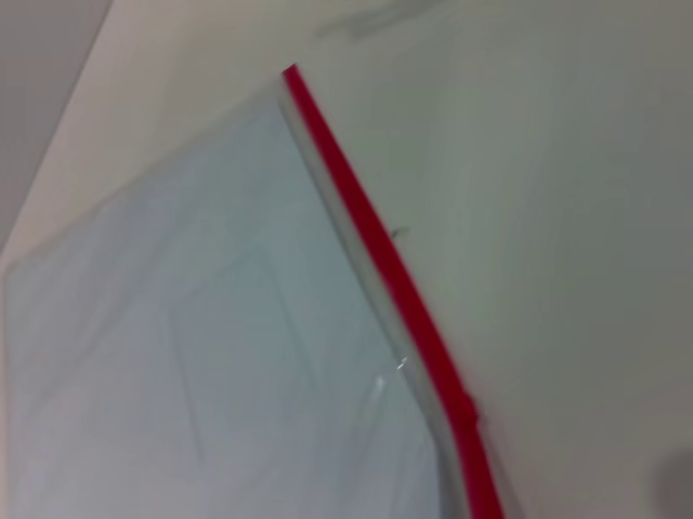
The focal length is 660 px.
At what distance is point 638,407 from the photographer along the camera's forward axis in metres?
0.205

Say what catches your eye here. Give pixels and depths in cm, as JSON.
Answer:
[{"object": "zipper", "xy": [379, 261], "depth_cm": 28.4}, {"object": "bag", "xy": [196, 325], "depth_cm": 31.9}]

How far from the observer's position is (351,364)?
265 mm

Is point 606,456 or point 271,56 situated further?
point 271,56

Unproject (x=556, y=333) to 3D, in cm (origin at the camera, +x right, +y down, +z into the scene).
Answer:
(7.5, 2.5, 23.0)

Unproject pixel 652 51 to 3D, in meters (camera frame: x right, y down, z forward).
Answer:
(0.127, -0.086, 0.270)

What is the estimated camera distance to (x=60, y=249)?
16.05 inches

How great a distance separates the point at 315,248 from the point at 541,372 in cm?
12.3

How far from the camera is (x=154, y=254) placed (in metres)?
0.362

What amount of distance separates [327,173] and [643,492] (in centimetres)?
20.0

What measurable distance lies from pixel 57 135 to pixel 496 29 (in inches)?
12.21

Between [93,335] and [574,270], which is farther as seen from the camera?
[93,335]

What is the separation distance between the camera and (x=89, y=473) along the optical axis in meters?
0.304

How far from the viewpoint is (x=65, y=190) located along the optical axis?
435mm

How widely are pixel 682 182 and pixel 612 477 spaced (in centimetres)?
10.7

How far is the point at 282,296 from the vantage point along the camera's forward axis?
0.990 feet

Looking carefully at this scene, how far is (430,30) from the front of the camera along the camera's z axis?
13.59 inches

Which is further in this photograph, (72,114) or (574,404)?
(72,114)
